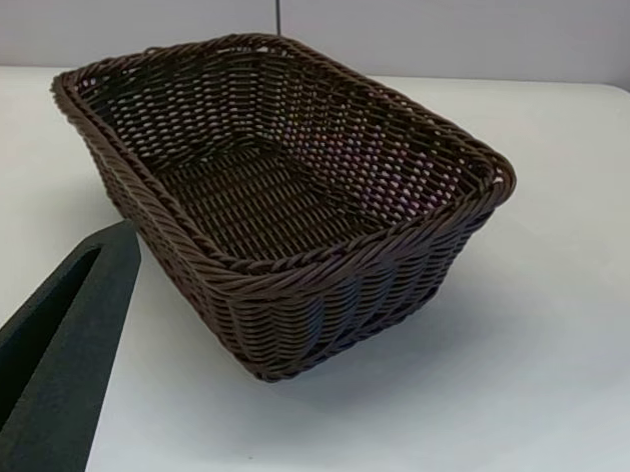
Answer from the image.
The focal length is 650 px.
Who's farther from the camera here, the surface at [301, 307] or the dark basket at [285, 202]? I think the dark basket at [285, 202].
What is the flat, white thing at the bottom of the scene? It is a white tabletop or similar flat surface.
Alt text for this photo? An empty dark brown woven basket sits on a white table, with part of a dark gripper at the lower left.
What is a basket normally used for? It is used for holding, storing or carrying items.
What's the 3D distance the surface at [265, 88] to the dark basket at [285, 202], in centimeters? ~11.2 centimetres
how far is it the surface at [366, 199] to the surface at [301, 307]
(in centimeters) I'd say 17.4 centimetres.
